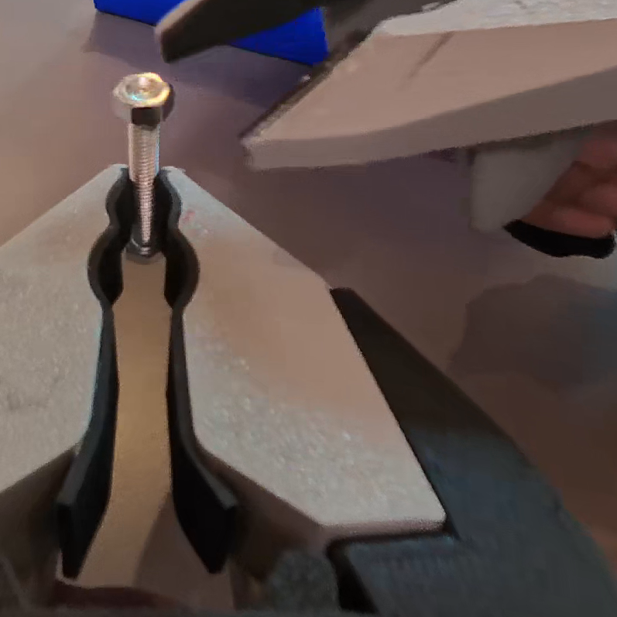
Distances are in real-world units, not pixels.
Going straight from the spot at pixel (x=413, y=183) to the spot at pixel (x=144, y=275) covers 12.9 centimeters.
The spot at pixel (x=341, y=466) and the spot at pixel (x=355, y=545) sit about 0.9 centimeters from each other.
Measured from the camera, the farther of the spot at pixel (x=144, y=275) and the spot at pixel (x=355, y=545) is the spot at pixel (x=144, y=275).
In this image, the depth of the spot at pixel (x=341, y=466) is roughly 7.6 centimeters.
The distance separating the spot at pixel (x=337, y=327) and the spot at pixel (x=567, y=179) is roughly 11.7 centimeters.
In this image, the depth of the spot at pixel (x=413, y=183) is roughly 29.5 centimeters.
